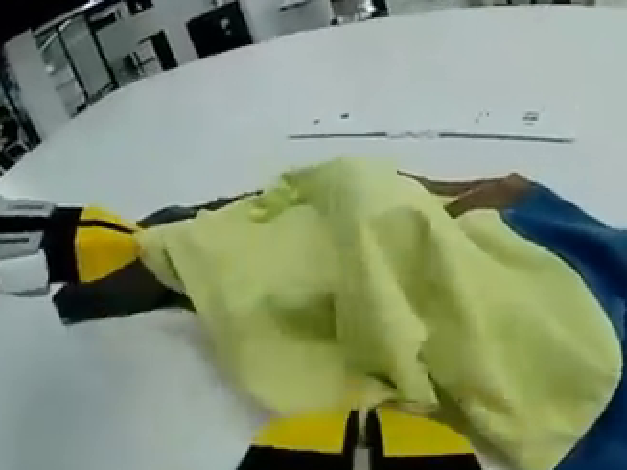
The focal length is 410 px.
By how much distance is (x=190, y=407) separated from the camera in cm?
20.0

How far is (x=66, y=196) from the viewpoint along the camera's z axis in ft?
1.95

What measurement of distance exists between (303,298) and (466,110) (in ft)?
0.95

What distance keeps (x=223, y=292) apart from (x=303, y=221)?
0.05 metres

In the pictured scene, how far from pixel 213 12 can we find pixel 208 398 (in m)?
2.68

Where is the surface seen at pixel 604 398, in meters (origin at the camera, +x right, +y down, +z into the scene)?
(0.113, 0.067, 0.120)

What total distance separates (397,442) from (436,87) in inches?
16.77

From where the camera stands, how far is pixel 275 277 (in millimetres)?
181

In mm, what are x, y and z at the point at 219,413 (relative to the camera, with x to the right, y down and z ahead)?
(-50, 92, 192)

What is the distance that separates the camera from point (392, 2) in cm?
195.9

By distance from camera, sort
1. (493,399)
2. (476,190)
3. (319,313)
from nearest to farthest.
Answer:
1. (493,399)
2. (319,313)
3. (476,190)

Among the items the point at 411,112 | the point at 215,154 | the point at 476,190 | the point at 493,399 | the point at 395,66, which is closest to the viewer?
the point at 493,399

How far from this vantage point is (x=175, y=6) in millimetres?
2612

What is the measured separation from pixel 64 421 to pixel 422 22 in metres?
0.87

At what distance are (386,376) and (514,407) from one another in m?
0.05

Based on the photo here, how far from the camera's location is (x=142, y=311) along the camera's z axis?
281 mm

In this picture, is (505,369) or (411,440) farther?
(505,369)

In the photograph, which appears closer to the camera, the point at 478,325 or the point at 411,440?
the point at 411,440

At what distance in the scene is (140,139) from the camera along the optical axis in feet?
2.26

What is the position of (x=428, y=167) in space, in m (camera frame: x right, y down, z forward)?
(0.091, -0.053, 0.308)

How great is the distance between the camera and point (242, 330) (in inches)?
6.84

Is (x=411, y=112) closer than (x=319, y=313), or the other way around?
(x=319, y=313)

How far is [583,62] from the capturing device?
38.1cm
